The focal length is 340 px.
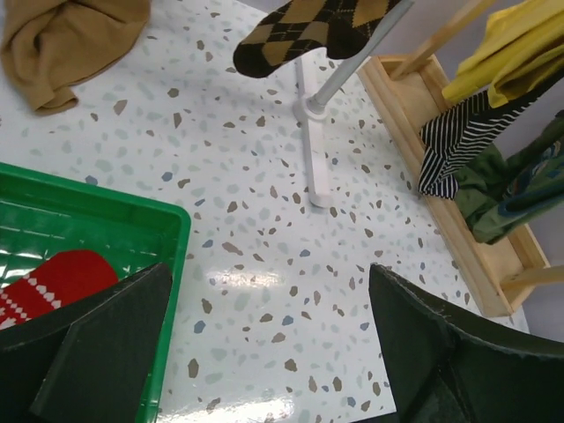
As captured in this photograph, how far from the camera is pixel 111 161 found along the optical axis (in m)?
0.42

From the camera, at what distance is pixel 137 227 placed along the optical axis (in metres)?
0.40

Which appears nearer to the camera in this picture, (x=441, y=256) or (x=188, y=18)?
(x=188, y=18)

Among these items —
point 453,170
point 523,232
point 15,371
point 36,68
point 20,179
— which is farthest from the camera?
point 523,232

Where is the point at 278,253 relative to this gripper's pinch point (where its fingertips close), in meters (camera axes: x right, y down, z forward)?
(-0.006, 0.032, 0.347)

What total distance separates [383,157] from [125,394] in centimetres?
64.9

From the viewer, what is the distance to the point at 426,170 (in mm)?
649

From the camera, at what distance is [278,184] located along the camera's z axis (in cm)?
53.7

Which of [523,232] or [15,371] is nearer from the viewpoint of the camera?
[15,371]

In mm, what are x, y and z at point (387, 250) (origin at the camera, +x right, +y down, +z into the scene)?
(175, 64, 604)

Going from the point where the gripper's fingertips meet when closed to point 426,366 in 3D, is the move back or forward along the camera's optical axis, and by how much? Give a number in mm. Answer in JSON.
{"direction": "back", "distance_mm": 60}

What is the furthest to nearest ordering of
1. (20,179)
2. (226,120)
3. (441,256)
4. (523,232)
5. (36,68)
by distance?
(523,232) → (441,256) → (226,120) → (36,68) → (20,179)

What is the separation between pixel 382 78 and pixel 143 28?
450 mm

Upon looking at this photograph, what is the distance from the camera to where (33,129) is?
1.285 feet

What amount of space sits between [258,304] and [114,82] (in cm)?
35.6

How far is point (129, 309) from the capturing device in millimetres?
108

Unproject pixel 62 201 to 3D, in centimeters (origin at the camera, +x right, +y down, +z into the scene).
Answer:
(-23.6, -1.4, 35.6)

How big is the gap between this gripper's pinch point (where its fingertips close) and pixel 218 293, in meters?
0.31

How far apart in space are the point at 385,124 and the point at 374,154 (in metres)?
0.09

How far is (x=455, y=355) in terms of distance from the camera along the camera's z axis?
7.4 centimetres

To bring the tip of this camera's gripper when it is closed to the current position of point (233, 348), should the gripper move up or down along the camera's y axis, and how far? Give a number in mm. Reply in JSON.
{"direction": "down", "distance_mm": 141}

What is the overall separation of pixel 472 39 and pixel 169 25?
659 mm

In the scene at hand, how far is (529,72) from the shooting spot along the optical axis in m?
0.51

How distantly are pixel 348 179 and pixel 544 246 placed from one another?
519mm

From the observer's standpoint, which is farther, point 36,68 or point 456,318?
point 36,68

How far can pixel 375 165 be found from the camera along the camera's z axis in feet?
2.18

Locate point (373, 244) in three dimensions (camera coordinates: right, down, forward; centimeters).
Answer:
(14.7, 5.2, 59.3)
